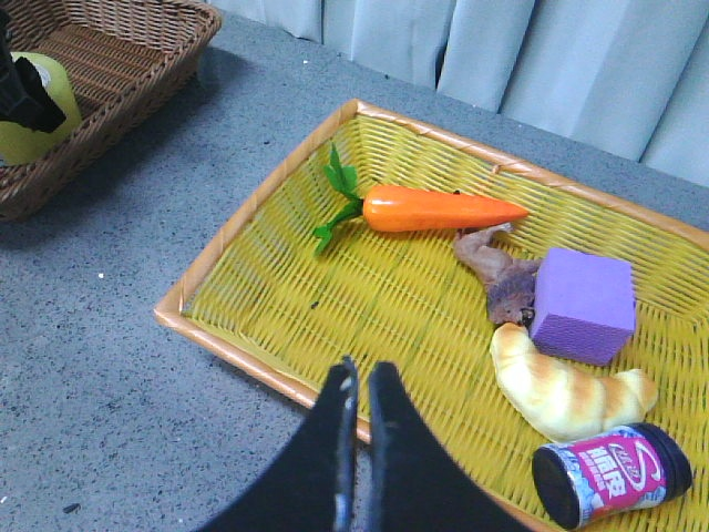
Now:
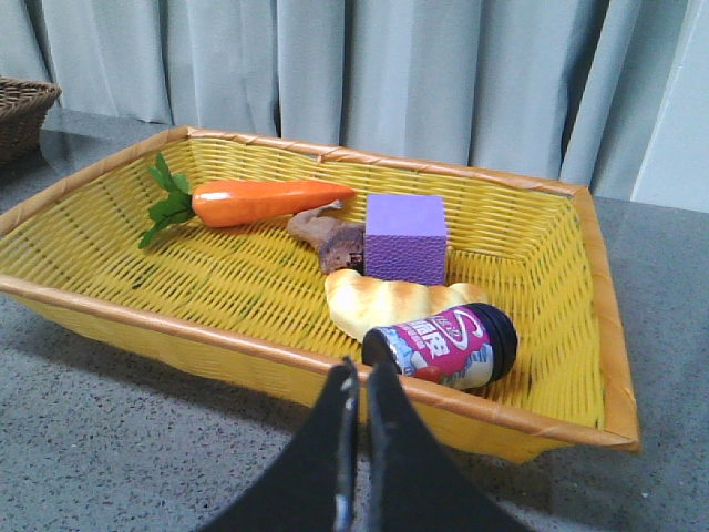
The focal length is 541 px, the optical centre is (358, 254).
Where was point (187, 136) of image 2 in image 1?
[357, 114]
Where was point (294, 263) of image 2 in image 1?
[456, 288]
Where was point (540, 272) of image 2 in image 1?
out of view
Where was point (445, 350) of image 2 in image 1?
[622, 491]
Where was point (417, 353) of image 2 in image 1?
[597, 494]
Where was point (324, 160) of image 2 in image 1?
[499, 170]
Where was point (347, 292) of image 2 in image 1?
[521, 373]
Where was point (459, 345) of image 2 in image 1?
[636, 486]
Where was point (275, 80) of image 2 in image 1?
[447, 24]
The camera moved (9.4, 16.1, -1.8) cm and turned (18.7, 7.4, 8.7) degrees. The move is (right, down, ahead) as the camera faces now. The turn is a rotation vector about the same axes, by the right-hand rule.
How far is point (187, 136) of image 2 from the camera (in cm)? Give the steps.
In image 1: (357, 114)
Lens distortion: small
Without the rotation = (357, 114) rotated by (-18.7, -7.4, -8.7) degrees = (280, 300)
Parallax in y = 300 − 136 = 164 px
Pixels from centre = 300 − 254 = 46 px
Depth = (focal length × move down − pixels from centre × move ahead) / parallax = (541 × 16.1 − 46 × (-1.8)) / 164 = (8710.1 − (-82.8)) / 164 = 8792.9 / 164 = 53.6 cm
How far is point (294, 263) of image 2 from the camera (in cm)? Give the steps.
In image 1: (456, 288)
Lens distortion: small
Without the rotation = (456, 288) rotated by (-18.7, -7.4, -8.7) degrees = (408, 462)
Parallax in y = 462 − 263 = 199 px
Pixels from centre = 462 − 254 = 208 px
Depth = (focal length × move down − pixels from centre × move ahead) / parallax = (541 × 16.1 − 208 × (-1.8)) / 199 = (8710.1 − (-374.4)) / 199 = 9084.5 / 199 = 45.7 cm
